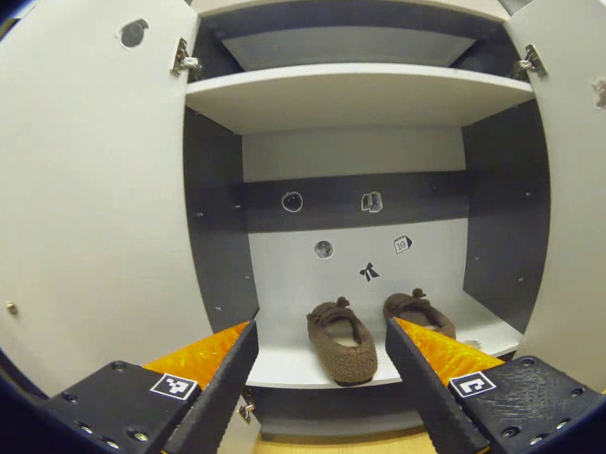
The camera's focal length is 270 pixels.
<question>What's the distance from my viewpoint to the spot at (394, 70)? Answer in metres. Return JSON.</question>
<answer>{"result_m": 0.237}</answer>
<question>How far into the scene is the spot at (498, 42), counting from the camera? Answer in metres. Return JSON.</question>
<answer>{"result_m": 0.226}</answer>
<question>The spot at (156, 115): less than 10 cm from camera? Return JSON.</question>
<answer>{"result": false}</answer>
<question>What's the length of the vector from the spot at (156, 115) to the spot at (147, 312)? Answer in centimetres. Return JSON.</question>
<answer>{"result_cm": 21.7}</answer>
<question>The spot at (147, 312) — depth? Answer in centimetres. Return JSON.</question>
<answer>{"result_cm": 19.6}</answer>
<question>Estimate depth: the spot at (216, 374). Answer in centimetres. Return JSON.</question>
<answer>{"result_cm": 9.1}</answer>
